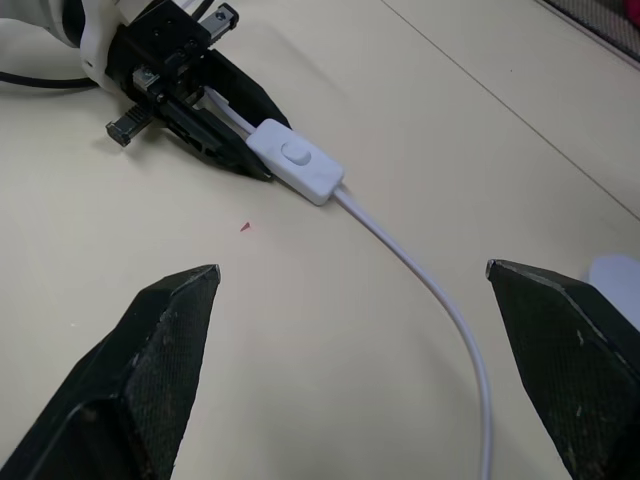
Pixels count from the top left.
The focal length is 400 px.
<question>What's the distance to the spot at (188, 44) from the camera position? Answer in a sentence.</question>
<answer>The scene depth at the spot at (188, 44) is 221 mm.</answer>
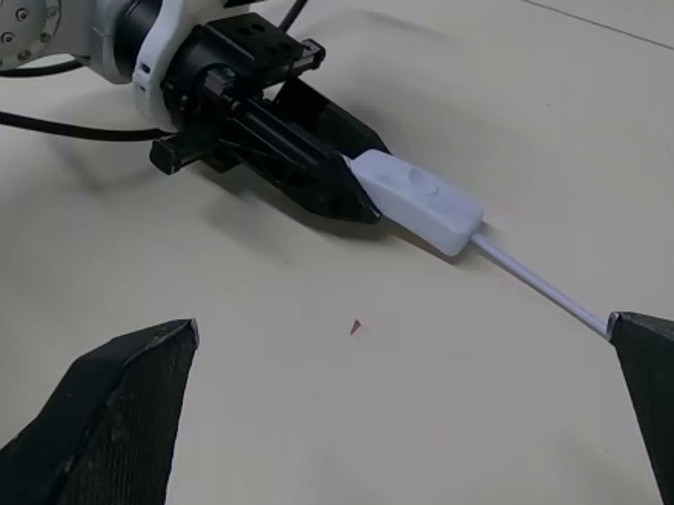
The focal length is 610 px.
<question>What's the distance to the spot at (125, 178) from the camera position? Answer in a sentence.</question>
<answer>The scene depth at the spot at (125, 178) is 302 mm.</answer>
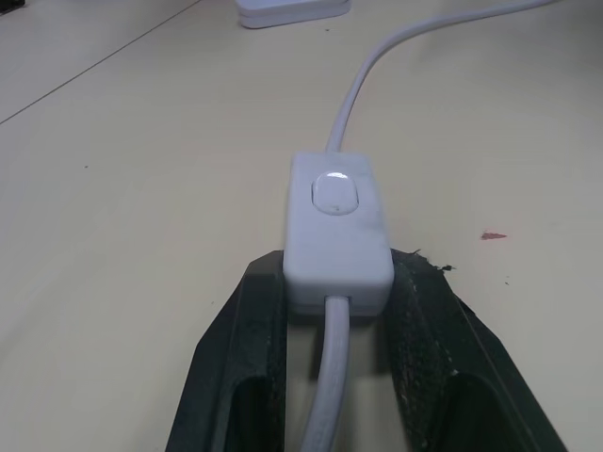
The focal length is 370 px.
<question>What's the distance to the spot at (419, 43) from the camera position? Answer in a sentence.</question>
<answer>The scene depth at the spot at (419, 43) is 191 mm.</answer>
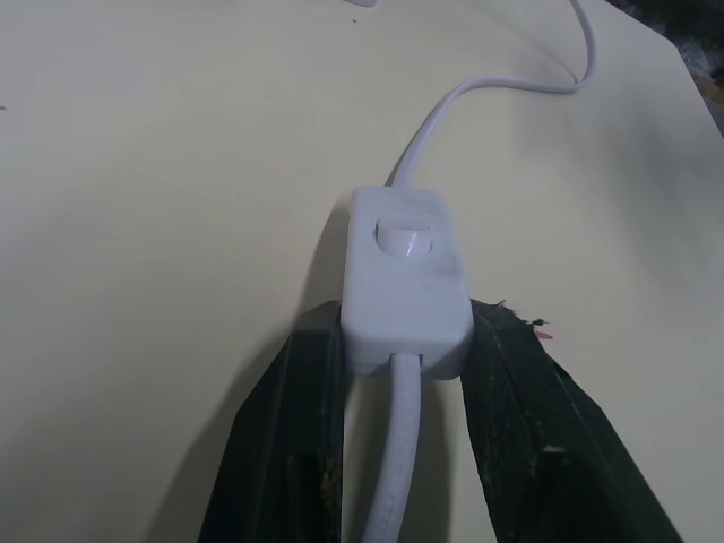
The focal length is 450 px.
<question>What's the distance to the spot at (206, 437) from the camera position? Answer in a sentence.</question>
<answer>The scene depth at the spot at (206, 437) is 88 mm.</answer>
